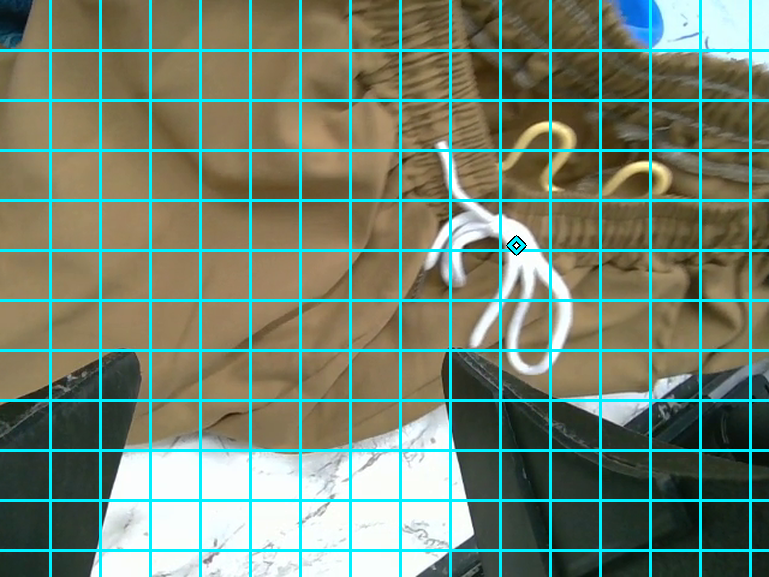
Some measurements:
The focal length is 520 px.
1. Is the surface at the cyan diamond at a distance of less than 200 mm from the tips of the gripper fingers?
Yes.
